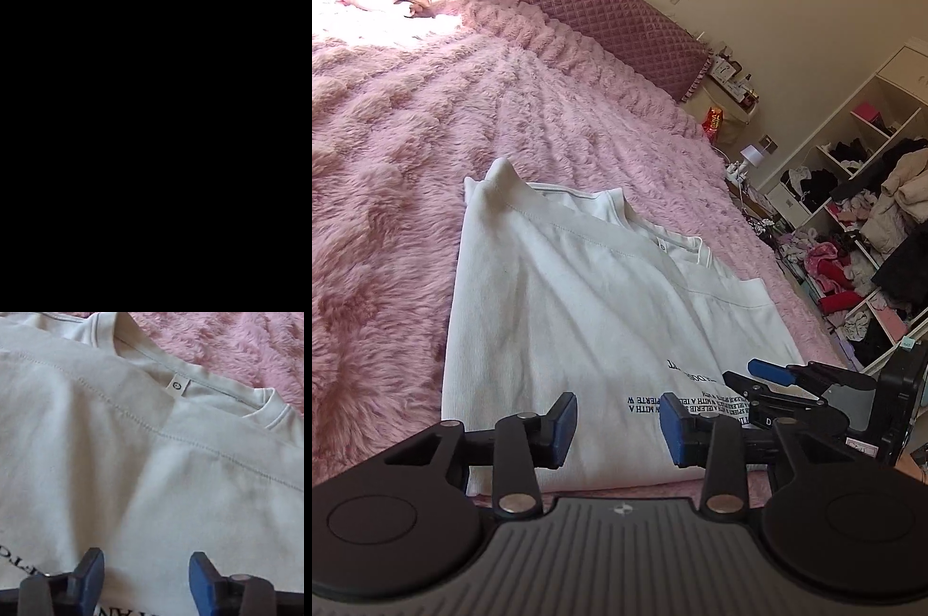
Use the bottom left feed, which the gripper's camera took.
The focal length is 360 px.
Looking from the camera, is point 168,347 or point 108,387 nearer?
point 108,387

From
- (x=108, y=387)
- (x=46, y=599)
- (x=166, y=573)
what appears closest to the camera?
(x=46, y=599)

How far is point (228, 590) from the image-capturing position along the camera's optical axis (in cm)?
9.0

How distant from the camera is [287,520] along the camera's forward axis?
0.226 m

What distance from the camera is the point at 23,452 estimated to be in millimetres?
188

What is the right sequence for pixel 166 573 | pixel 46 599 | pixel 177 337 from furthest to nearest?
pixel 177 337
pixel 166 573
pixel 46 599

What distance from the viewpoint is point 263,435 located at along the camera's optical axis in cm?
28.7

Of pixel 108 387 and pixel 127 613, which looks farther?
pixel 108 387

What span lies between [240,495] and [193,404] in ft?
0.298

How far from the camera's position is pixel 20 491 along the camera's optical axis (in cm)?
17.1

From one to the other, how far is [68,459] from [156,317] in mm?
290

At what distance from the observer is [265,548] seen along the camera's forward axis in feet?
0.664

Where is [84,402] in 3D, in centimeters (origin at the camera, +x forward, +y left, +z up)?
(23.4, 4.4, 4.0)

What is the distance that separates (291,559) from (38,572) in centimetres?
14.4

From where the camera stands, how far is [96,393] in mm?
246

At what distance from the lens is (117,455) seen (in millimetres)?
213

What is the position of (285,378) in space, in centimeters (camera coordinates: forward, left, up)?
(38.9, -15.1, 9.8)

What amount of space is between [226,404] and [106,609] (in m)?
0.223

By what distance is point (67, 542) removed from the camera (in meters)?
0.162

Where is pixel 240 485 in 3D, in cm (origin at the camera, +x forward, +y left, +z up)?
(23.3, -5.7, -1.4)

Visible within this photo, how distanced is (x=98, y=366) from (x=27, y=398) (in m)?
0.071

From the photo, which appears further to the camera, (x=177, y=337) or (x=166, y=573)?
(x=177, y=337)

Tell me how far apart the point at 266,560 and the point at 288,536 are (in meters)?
0.031
